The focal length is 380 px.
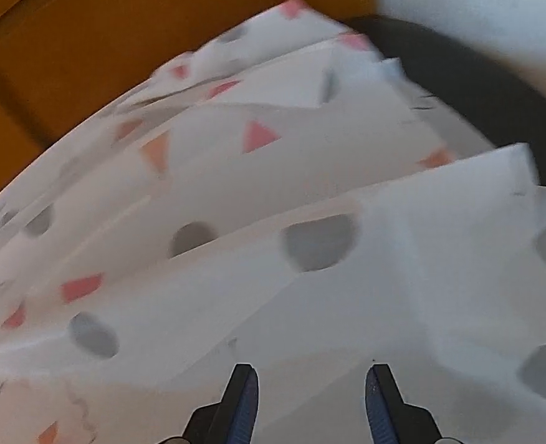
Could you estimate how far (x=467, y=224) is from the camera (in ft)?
0.478

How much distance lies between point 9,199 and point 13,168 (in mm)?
32

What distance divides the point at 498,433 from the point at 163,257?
8.50 inches

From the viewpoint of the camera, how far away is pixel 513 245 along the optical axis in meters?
0.161

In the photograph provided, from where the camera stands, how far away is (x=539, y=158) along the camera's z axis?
0.208 meters

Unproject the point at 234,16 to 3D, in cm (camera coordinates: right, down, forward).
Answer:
(-4.3, -20.7, 34.5)

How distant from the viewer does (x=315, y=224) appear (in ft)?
0.508

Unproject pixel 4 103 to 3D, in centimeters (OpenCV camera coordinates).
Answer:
(-25.7, -12.1, 28.7)

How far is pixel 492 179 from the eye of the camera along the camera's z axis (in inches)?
6.04

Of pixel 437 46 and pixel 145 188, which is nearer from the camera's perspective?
pixel 145 188

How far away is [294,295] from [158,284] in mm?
66

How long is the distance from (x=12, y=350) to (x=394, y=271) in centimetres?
25.5

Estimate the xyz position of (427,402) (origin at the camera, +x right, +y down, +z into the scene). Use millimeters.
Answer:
(68, 79, 146)

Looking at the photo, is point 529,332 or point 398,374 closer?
point 529,332

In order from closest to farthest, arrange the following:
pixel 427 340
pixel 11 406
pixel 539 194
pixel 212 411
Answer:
pixel 212 411
pixel 427 340
pixel 539 194
pixel 11 406

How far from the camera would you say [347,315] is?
16.0 centimetres

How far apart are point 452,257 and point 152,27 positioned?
1.066 feet

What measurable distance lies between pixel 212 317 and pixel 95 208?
0.468 ft

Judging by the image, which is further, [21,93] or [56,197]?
[21,93]

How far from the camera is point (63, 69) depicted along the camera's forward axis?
30.0 cm

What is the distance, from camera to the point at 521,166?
0.158 meters

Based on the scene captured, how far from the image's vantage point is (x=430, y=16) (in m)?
0.348

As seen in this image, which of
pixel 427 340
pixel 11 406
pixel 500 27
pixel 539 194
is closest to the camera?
pixel 427 340
